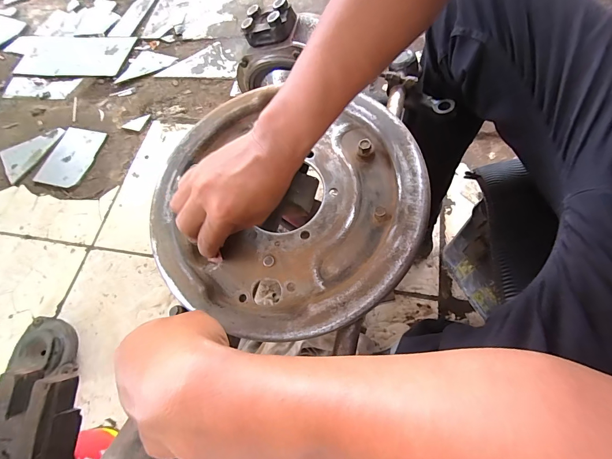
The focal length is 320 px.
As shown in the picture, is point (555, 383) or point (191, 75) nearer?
point (555, 383)

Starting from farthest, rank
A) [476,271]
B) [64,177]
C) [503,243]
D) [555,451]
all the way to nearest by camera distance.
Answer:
[64,177]
[476,271]
[503,243]
[555,451]

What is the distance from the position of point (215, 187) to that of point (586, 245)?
1.074ft

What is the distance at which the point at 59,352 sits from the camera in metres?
0.608

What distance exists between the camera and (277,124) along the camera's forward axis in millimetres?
277

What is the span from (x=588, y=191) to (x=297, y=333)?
321 mm

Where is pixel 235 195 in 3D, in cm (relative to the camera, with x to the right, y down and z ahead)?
(-6.0, -2.9, 27.1)

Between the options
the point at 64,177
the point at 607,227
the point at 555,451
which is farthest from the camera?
the point at 64,177

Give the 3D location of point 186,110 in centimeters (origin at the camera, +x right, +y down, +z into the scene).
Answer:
(-35.3, -35.1, 94.9)

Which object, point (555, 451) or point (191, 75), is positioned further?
point (191, 75)

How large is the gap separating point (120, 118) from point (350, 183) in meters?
0.880

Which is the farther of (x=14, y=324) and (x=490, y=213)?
(x=14, y=324)

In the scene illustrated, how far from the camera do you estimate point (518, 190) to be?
47.9 centimetres

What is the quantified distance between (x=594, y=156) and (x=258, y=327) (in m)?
0.381

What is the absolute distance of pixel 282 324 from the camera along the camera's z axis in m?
0.297

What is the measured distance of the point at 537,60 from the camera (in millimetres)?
362

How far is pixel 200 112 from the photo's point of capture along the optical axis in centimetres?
94.1

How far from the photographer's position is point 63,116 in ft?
3.098

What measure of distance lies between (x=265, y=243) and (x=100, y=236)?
2.026ft

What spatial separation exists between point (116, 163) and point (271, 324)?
78.6 cm

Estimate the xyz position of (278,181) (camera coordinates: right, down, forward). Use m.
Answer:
(-0.025, -0.043, 0.288)

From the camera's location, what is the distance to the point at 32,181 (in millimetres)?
832

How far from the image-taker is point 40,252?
29.50 inches
